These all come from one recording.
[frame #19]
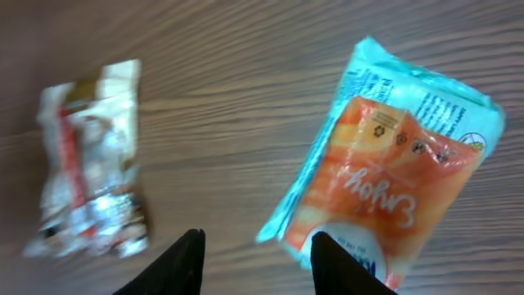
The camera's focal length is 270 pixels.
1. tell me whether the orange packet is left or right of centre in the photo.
right
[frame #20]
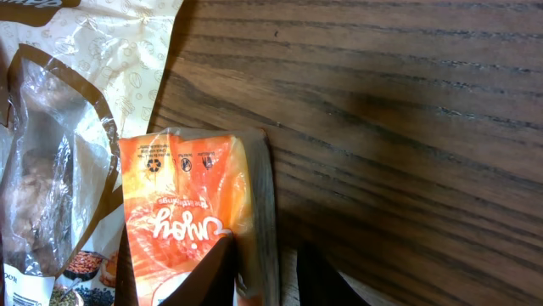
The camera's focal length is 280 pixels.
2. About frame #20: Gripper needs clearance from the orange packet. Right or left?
right
